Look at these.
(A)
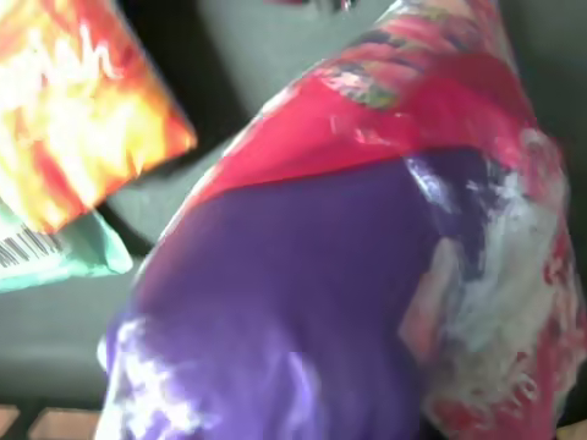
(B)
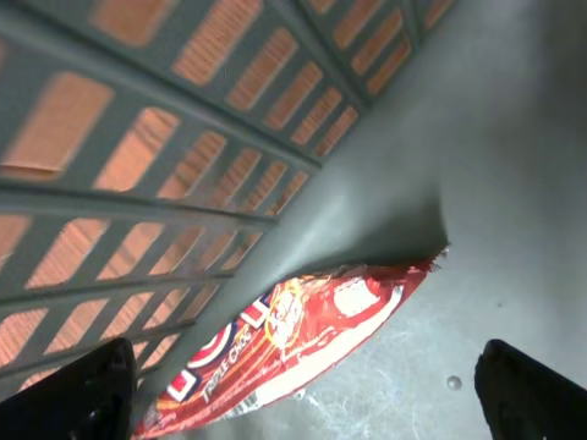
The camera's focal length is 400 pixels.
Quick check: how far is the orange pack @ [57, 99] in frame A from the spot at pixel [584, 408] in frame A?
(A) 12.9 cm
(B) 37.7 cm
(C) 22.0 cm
C
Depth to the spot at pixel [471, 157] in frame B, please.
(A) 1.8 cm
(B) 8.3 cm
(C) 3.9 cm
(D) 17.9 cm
D
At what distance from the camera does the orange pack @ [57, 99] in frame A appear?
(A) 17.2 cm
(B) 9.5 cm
B
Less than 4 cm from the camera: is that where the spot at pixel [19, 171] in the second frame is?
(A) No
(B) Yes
A
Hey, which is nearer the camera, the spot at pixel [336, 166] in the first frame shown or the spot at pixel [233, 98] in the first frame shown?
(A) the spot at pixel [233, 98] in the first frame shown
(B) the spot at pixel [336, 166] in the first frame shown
B
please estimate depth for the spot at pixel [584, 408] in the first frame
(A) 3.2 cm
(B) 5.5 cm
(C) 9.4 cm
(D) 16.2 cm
D
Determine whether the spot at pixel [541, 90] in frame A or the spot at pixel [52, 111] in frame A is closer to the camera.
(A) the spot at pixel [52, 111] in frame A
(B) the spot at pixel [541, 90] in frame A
A
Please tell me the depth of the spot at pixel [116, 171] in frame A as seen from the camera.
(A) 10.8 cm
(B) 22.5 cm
A
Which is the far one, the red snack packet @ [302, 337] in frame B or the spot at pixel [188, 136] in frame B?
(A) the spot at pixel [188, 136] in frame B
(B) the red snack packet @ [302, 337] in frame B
B
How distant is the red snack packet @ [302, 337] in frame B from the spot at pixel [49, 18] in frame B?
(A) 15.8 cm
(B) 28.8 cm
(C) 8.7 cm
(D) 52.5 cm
A
